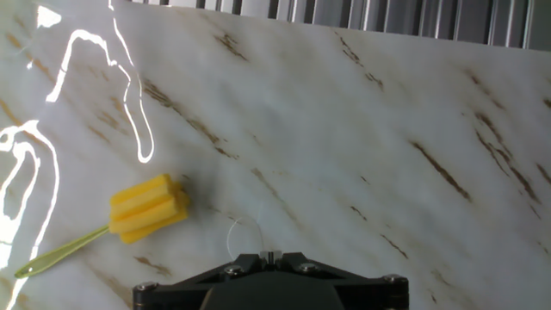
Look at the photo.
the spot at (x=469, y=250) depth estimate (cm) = 42
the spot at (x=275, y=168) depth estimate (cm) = 43
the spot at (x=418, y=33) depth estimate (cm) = 43
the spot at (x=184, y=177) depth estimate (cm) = 42
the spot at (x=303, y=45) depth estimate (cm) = 43
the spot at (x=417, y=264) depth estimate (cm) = 42
